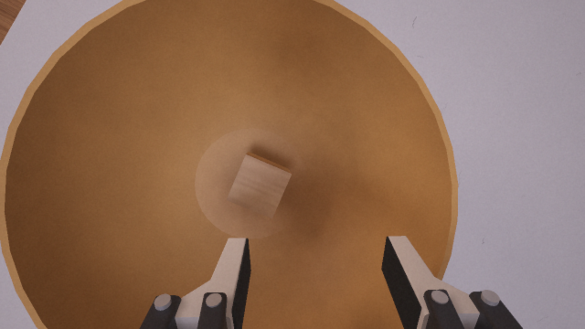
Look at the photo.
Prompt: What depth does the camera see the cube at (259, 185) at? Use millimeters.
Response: roughly 174mm

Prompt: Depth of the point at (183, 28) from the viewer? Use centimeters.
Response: roughly 13.8cm

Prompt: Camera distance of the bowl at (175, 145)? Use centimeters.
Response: roughly 19.0cm

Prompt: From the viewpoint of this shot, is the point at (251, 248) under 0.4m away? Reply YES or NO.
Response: YES

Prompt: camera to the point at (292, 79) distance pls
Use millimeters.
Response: roughly 176mm

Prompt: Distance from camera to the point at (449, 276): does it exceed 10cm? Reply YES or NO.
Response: YES

